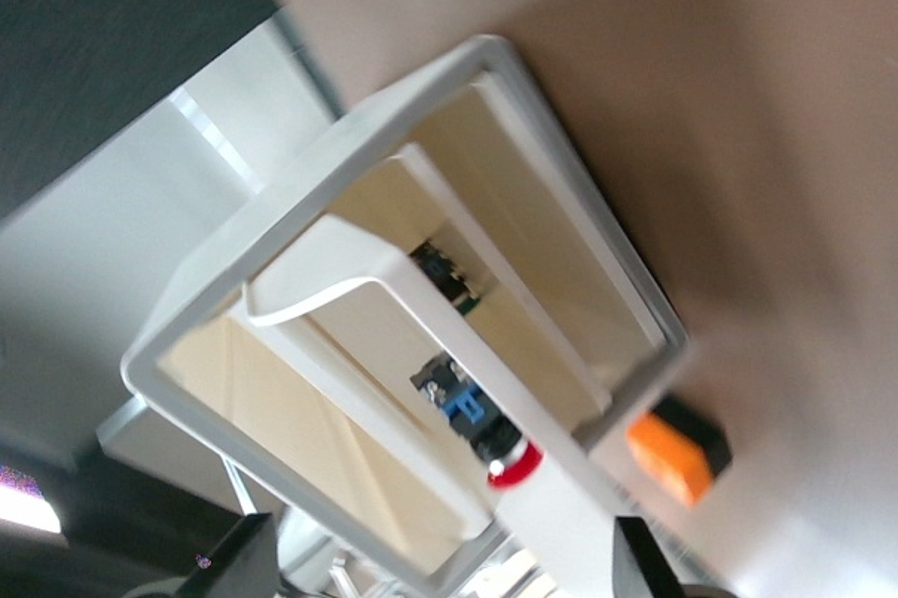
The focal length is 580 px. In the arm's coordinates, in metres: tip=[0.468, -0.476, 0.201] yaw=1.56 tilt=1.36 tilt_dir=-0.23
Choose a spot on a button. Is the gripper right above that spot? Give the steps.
Button: pixel (479, 426)
Where the gripper would land: (871, 94)
Gap right in the picture ≈ -0.023 m
Gap up in the picture ≈ -0.137 m
Picture right, in the arm's axes = (cos(yaw), sin(yaw)) = (cos(1.56), sin(1.56)) = (0.011, 1.000)
Picture up, in the arm's axes = (-sin(yaw), cos(yaw)) = (-1.000, 0.011)
Move = gap right × picture right + gap up × picture up = -0.023 × (0.011, 1.000) + (-0.137) × (-1.000, 0.011) = (0.137, -0.025) m
New position = tip + move = (0.468, -0.476) + (0.137, -0.025) = (0.605, -0.501) m
Length of the move = √(0.137² + (-0.025)²) = 0.139 m
Lined up (within 0.02 m)? 0.139 ≥ 0.02, so no
